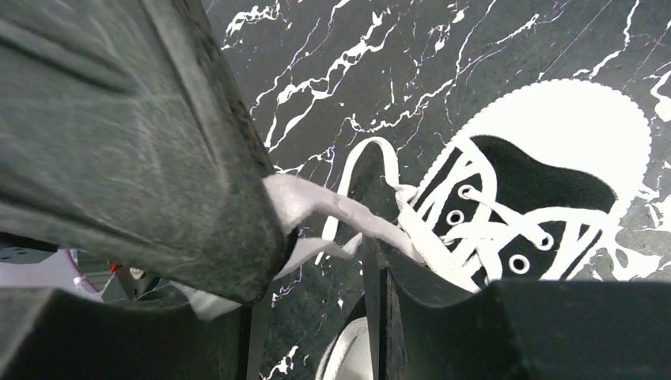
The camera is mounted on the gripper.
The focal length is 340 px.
1. Distance from camera to the shoe at pixel (546, 174): does it exceed 10 cm?
Yes
2. Depth ordering question: pixel (636, 207) in front of pixel (304, 63) relative to the camera?
Yes
3. Say the depth of pixel (602, 257). No need to be exact.
Roughly 18 cm
4. Is pixel (521, 223) or is pixel (267, 73) the farther one from the camera?
Pixel (267, 73)
5. Checking: how far is pixel (577, 204) from my camera right now? No need to be exact.
Roughly 16 cm
6. how far away is pixel (530, 158) from the camera in this shot
No need to be exact.
Roughly 17 cm
7. How far would I have to move to get from the shoe at pixel (546, 174) to pixel (304, 63) in a straight line? No need to be exact.
Roughly 21 cm
